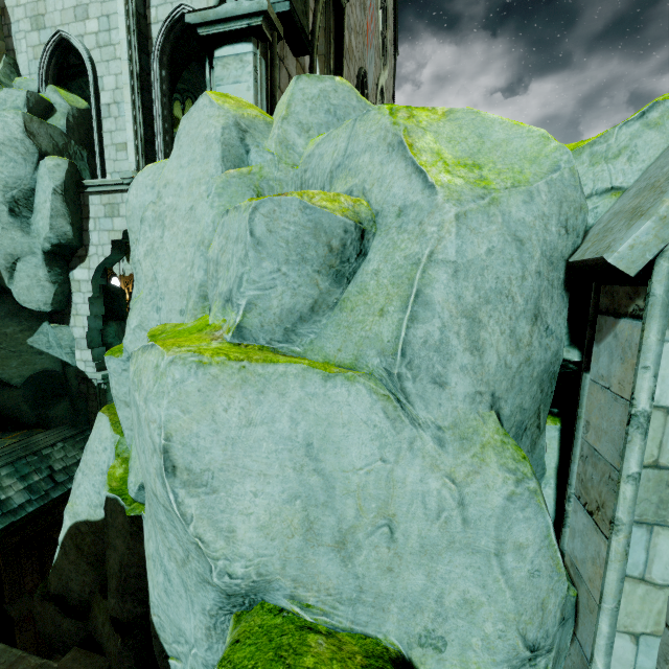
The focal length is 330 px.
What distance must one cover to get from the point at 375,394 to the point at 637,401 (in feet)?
5.23

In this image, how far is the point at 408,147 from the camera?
8.02ft

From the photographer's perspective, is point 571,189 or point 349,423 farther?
point 571,189

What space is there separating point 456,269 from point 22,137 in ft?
46.3

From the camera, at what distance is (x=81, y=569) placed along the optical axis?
538 cm

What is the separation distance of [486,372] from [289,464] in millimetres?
1499

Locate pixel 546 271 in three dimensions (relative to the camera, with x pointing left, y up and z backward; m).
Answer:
(-1.53, 0.46, -2.41)

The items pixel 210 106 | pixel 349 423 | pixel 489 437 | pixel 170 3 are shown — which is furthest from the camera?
pixel 170 3

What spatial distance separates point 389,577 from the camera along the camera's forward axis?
2188mm

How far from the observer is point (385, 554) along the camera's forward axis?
218 cm

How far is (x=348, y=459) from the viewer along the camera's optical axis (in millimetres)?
2182

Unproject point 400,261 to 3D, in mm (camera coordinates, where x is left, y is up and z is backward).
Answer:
(-465, 509, -2346)

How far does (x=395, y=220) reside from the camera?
2.48 metres

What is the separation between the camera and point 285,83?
5148 millimetres

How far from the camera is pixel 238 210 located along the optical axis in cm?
274

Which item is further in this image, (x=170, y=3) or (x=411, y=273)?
(x=170, y=3)

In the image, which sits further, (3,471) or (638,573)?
(3,471)

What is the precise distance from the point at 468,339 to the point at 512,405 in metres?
0.73

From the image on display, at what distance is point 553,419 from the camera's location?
3525 mm

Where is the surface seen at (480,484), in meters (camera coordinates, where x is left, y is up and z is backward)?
(-0.96, -0.99, -2.20)

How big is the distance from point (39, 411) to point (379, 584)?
14642 millimetres

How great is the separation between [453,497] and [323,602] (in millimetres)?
1072

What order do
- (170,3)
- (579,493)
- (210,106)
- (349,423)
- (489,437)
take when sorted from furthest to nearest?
(170,3)
(210,106)
(579,493)
(489,437)
(349,423)
